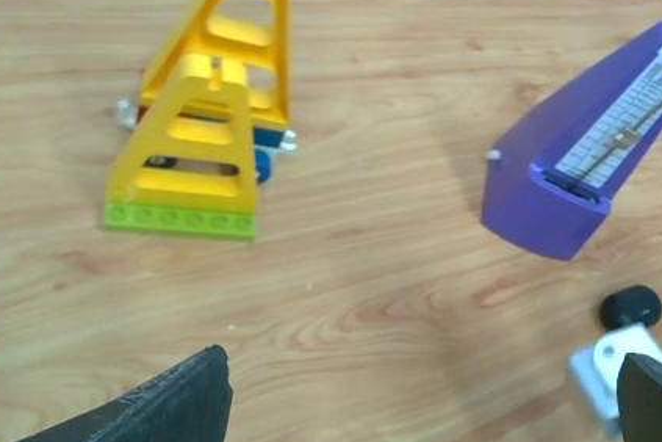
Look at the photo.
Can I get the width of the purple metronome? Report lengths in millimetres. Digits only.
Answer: 90
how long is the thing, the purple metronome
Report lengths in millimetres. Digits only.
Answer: 197
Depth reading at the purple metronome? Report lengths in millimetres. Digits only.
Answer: 525
